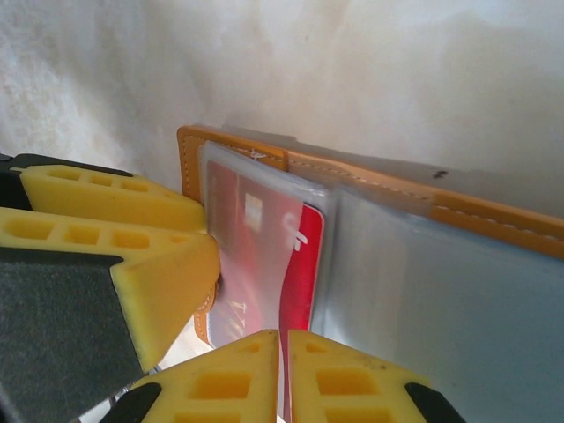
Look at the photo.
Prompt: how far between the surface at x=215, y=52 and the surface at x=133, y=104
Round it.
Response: About 7 centimetres.

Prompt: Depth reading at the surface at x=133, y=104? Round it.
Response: About 16 centimetres.

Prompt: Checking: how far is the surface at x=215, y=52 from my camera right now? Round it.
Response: About 11 centimetres.

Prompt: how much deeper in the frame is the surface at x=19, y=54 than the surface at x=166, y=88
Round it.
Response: About 12 centimetres.

